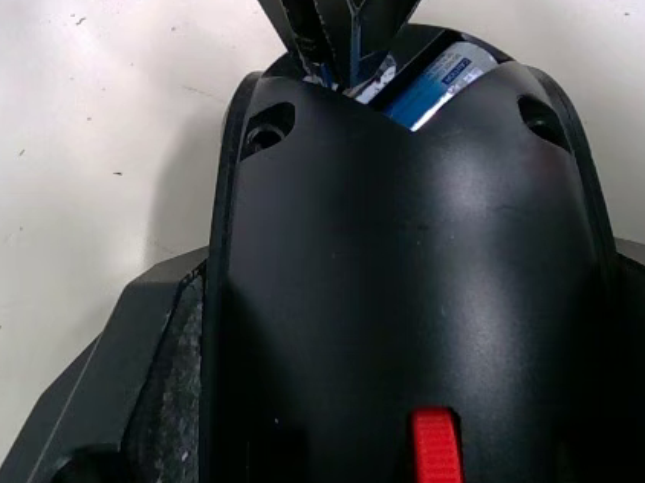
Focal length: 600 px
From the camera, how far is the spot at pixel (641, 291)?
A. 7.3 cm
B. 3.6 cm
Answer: A
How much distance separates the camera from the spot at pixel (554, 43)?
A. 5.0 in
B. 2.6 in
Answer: A
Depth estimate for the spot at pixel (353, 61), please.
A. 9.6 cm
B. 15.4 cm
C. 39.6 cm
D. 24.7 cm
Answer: A
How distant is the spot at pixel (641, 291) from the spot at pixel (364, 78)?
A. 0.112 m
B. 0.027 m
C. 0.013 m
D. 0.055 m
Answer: D
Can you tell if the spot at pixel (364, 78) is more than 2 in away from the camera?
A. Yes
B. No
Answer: A
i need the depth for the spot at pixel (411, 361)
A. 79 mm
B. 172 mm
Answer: A
